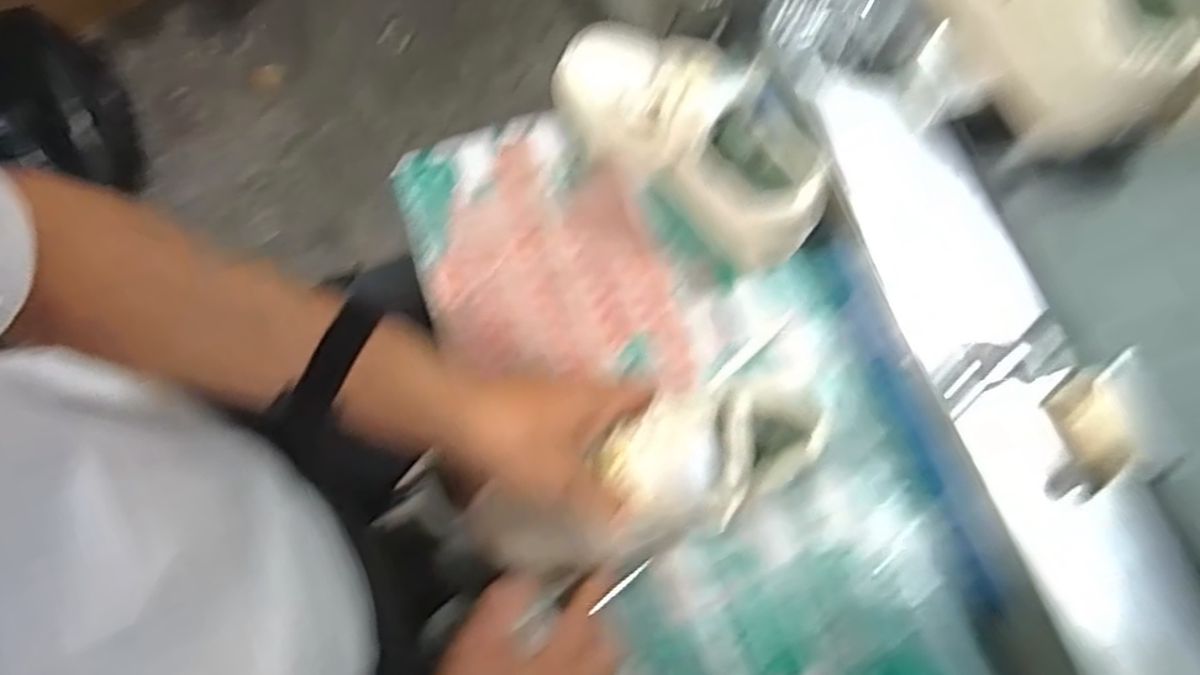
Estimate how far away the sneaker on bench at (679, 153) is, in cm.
62.9
